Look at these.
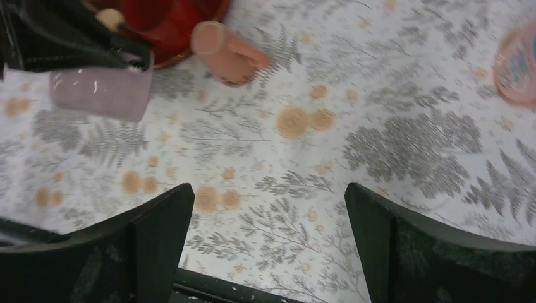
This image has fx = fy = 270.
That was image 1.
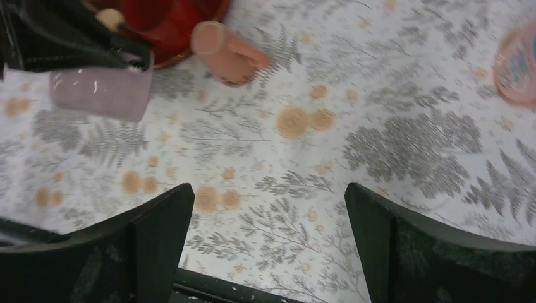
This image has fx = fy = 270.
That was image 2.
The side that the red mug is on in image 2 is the left.
